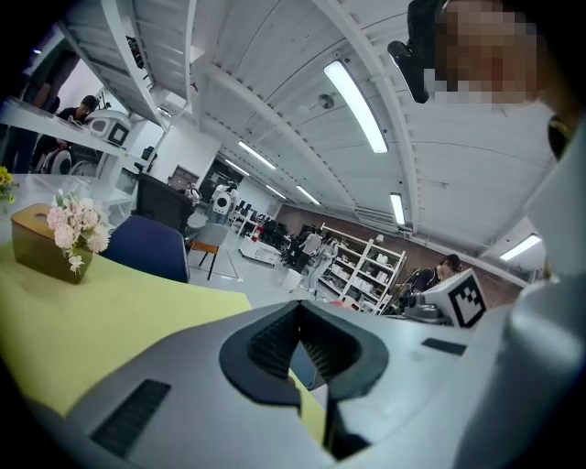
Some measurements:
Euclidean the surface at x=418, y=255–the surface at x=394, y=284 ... 3.7 feet
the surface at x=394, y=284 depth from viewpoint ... 10.5 feet
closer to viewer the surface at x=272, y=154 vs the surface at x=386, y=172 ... the surface at x=386, y=172
